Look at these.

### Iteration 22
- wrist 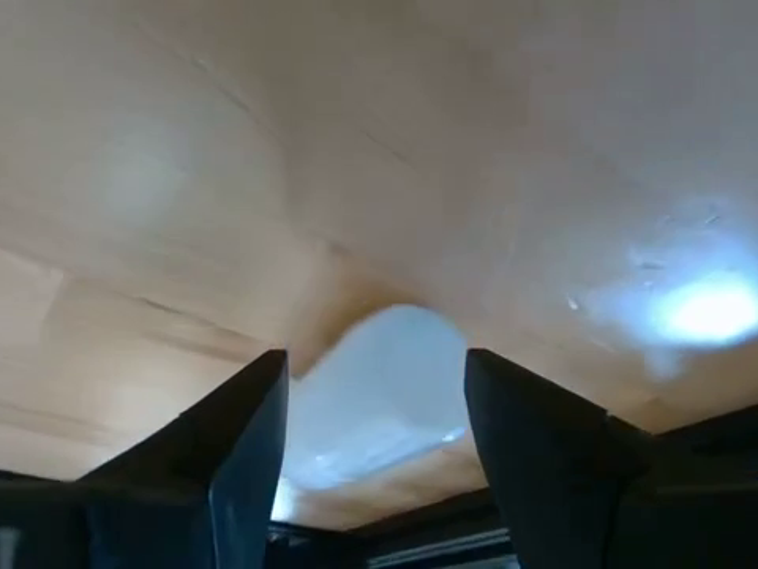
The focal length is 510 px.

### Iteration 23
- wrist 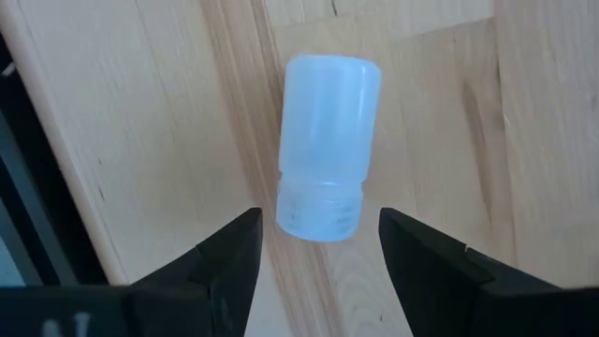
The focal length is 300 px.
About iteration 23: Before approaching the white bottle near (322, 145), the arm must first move 0.2 cm to the left and 2.7 cm up.
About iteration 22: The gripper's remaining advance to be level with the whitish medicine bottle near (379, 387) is 1.9 cm.
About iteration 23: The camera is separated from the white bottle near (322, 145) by 10.2 cm.
